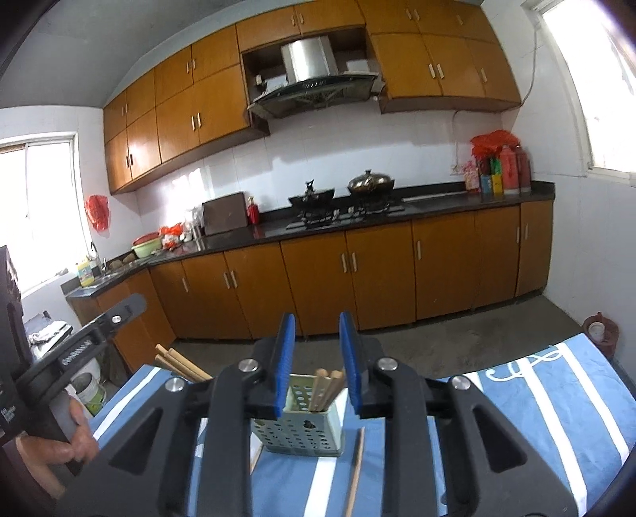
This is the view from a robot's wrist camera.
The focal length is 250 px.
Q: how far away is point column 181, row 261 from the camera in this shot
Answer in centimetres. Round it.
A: That's 150 centimetres.
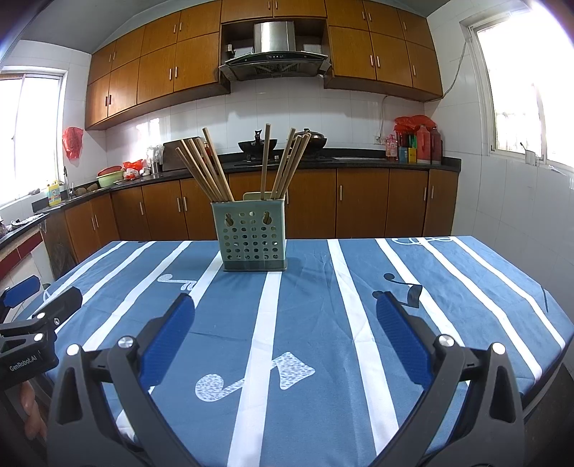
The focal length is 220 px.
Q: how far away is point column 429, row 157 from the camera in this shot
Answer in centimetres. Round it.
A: That's 157 centimetres.
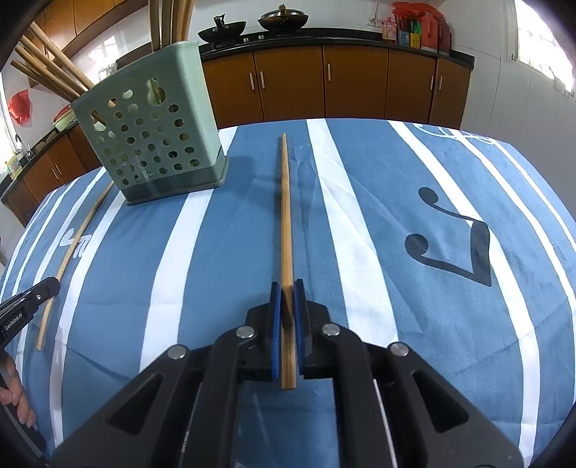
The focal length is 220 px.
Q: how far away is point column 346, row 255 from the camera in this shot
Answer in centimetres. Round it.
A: That's 14 centimetres.
